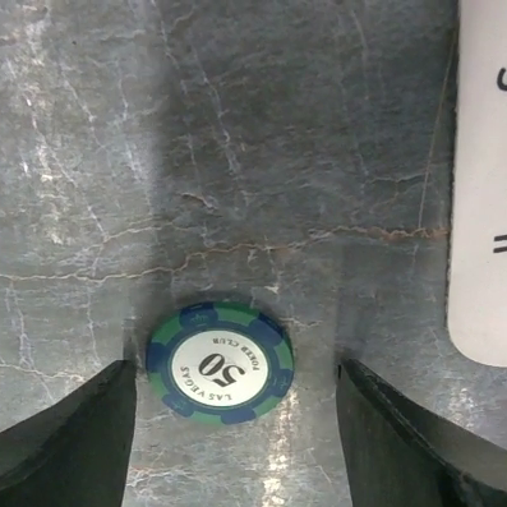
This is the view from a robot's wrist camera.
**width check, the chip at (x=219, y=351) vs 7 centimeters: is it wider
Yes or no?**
No.

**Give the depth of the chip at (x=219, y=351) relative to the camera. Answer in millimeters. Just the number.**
146

